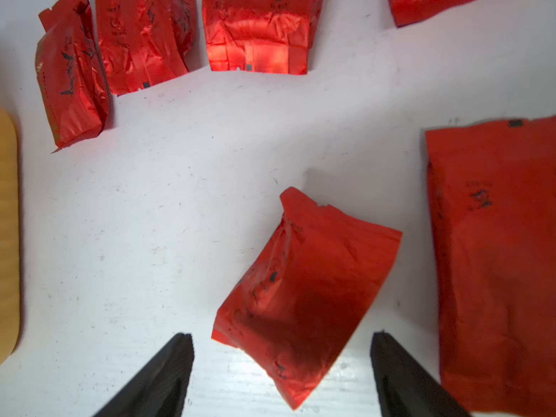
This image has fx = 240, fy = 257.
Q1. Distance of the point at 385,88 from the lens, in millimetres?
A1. Around 114mm

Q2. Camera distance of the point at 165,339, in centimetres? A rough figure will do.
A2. Around 16cm

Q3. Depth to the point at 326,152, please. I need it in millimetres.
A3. Around 123mm

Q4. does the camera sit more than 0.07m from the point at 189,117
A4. Yes

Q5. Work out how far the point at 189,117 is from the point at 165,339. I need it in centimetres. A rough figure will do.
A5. Around 14cm

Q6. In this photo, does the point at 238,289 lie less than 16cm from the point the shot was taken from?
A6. Yes

